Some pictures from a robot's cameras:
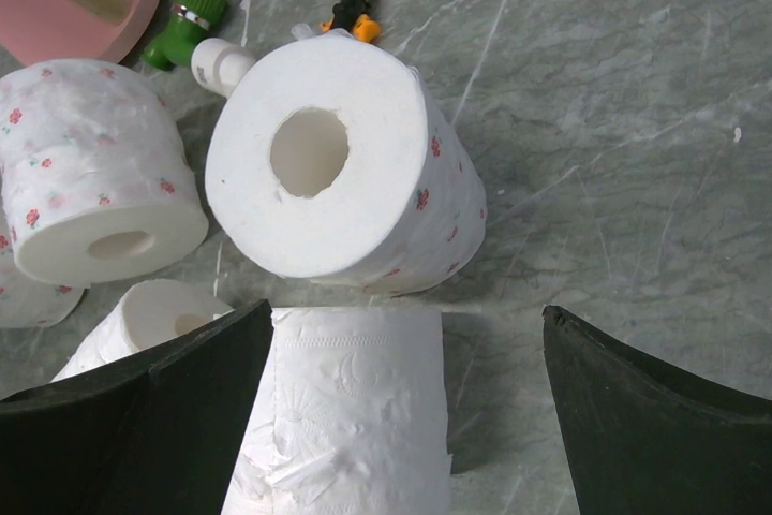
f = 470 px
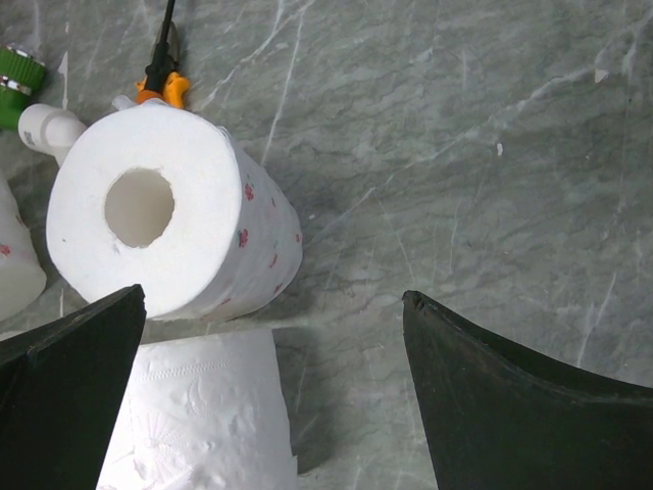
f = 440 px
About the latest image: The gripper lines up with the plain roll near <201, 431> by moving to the left.
